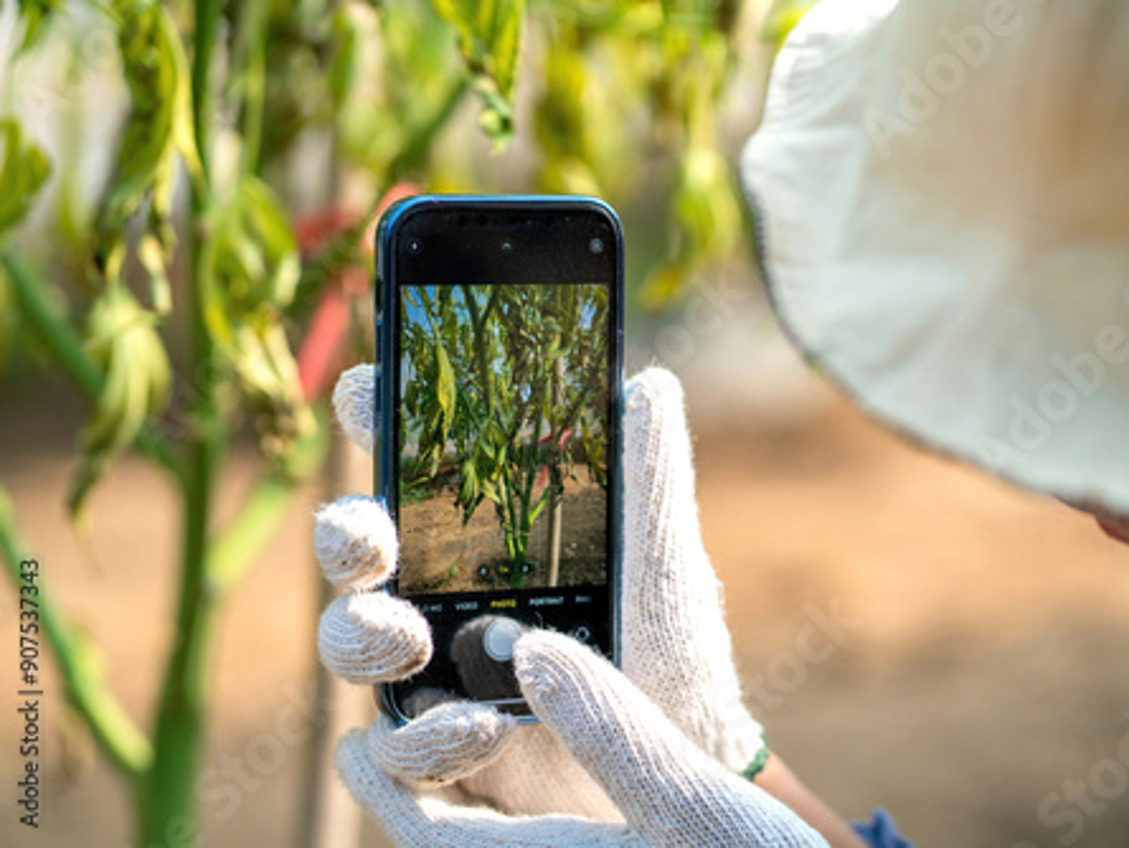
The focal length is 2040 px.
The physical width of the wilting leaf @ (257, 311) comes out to 1.1 in.
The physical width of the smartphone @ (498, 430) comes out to 2.7 in.
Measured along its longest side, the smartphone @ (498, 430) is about 5.7 in.
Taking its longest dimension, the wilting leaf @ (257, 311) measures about 3.8 in.
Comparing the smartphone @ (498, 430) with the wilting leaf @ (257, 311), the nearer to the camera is the smartphone.
